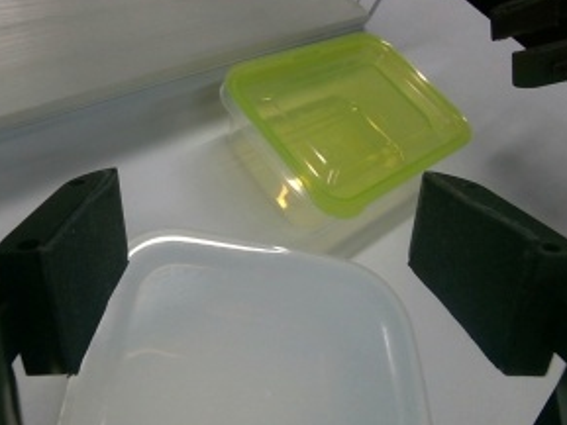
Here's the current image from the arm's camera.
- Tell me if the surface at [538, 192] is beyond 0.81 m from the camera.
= no
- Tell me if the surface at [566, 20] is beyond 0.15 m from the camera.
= yes
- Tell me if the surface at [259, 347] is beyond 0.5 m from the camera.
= no
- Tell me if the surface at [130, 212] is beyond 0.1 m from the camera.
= yes
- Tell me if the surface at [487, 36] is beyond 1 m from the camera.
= no
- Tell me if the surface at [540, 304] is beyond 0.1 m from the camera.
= no
